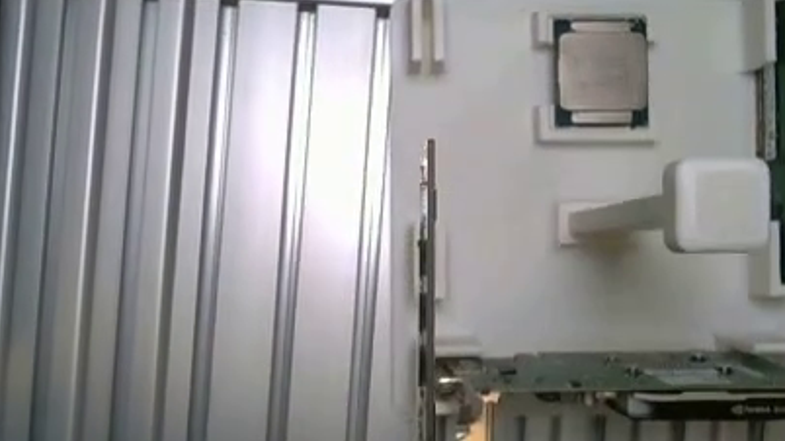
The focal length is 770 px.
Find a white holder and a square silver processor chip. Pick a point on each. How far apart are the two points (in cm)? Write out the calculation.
White holder: pixel (510, 209), depth ≈ 37.5 cm
Square silver processor chip: pixel (600, 71), depth ≈ 36.5 cm
Offset in the image plane ≈ 7.7 cm
Depth offset = 37.5 - 36.5 = 1.0 cm
Straight-line distance = sqrt(offset in the image plane^2 + depth offset^2) = sqrt(7.7^2 + 1.0^2) = 7.8 cm
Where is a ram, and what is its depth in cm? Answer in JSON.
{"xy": [784, 143], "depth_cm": 35.7}
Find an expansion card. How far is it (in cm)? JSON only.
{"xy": [647, 387], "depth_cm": 30.1}
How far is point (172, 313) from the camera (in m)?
0.382
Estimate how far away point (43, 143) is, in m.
0.384
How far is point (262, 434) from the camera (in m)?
0.379
